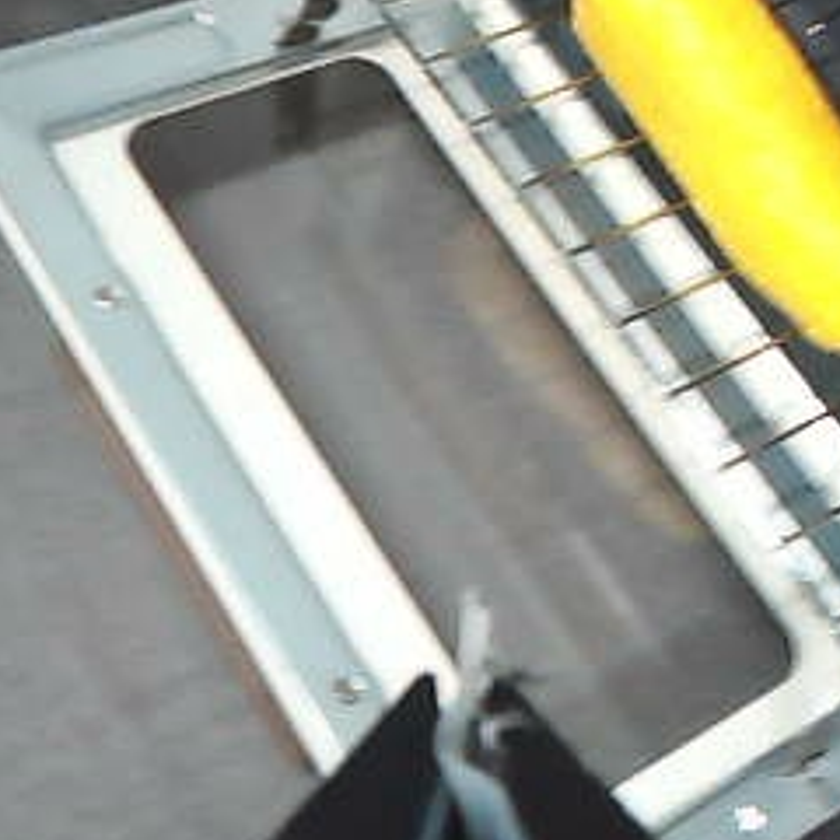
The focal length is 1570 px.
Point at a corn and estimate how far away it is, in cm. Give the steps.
Position in the image: (673, 26)
Edges: (681, 183), (820, 90)
Size in pixels = sqrt((820 - 681)^2 + (183 - 90)^2) = 167 px
Physical size: about 4.3 cm
Depth = focal length * physical size / size in pixels = 1570 * 4.3 / 167 = 40.4 cm
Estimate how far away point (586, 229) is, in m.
0.483
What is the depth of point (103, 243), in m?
0.417
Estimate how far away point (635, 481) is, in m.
0.476
